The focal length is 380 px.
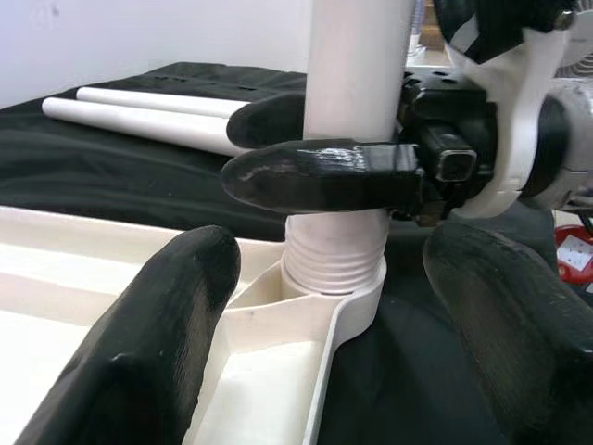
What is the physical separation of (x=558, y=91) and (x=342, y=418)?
0.169 metres

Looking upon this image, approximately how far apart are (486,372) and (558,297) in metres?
0.021

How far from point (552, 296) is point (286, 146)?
96mm

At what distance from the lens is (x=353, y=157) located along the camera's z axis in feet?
0.445

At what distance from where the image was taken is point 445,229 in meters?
0.096

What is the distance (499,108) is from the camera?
14.5cm

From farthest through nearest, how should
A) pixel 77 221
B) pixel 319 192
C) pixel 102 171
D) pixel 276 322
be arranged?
pixel 102 171, pixel 77 221, pixel 276 322, pixel 319 192

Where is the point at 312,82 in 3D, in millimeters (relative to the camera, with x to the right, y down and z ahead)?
(4, -56, 152)

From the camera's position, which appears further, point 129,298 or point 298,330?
point 298,330

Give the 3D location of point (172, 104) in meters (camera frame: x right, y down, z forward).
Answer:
(-0.148, -0.132, 0.429)

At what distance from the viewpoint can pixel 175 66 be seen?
2.328ft

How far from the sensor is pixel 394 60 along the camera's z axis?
0.142 m

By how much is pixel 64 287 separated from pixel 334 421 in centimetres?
16.3

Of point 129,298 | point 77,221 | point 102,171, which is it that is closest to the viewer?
point 129,298

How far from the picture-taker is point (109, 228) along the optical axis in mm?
248

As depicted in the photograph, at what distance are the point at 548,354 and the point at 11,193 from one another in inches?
15.61

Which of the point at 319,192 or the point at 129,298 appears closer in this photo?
the point at 129,298

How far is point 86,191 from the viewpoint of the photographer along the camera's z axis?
32.4 cm

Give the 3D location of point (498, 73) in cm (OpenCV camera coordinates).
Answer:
(7.3, -5.4, 13.9)

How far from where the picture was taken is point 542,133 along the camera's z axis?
15.4 cm

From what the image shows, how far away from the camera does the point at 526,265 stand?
0.225ft

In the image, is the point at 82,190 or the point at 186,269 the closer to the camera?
the point at 186,269

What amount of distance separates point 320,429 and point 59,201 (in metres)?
0.281
